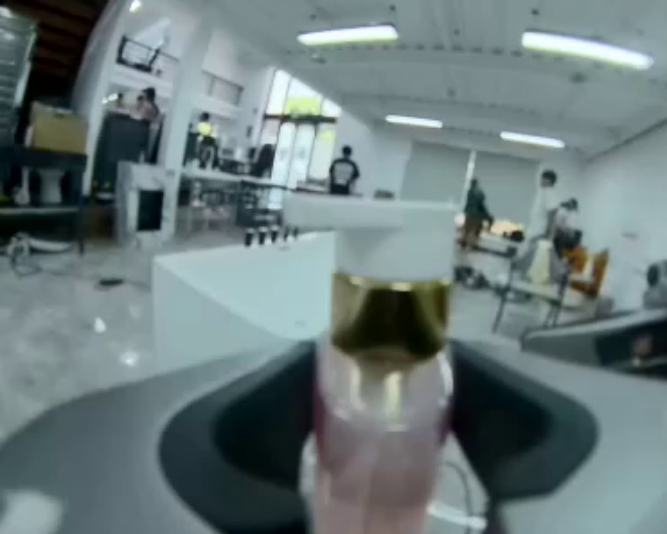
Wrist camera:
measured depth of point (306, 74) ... 4009 millimetres
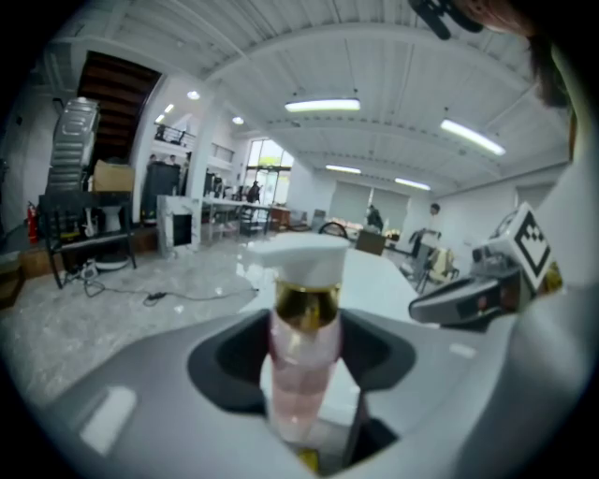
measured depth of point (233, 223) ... 2820 millimetres
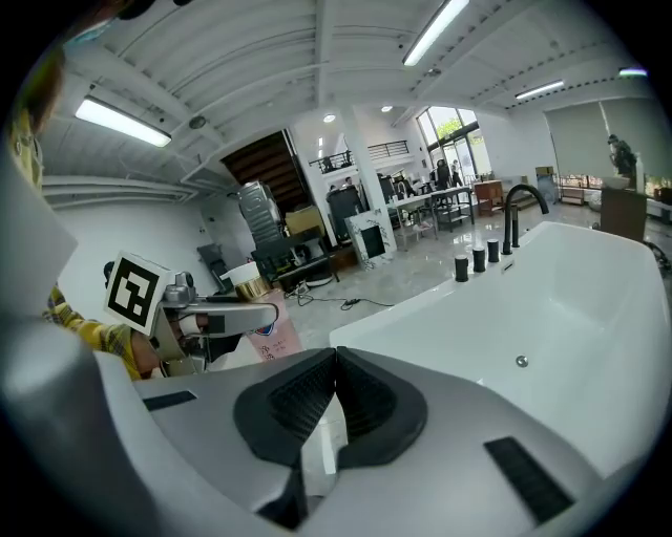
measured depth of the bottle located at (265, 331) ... 178 millimetres
